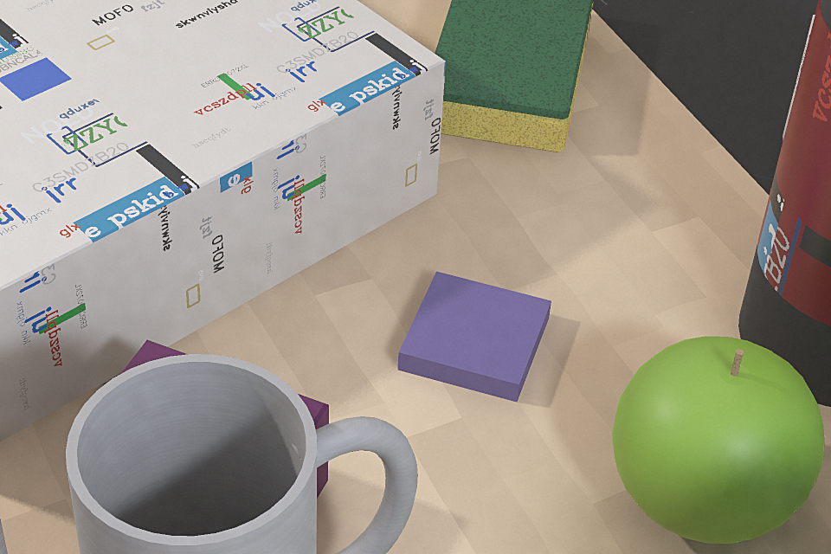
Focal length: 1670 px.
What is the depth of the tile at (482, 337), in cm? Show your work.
Physical size ≈ 4.8 cm
Endpoints: (414, 319), (535, 351)
Size in the image = √((535 - 414)² + (351 - 319)²) = 125 px
Distance from the camera = focal length · physical size / size in the image = 1670 · 4.8 / 125 = 64.1 cm
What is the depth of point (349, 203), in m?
0.659
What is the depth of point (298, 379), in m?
0.620
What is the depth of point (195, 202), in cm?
59.3
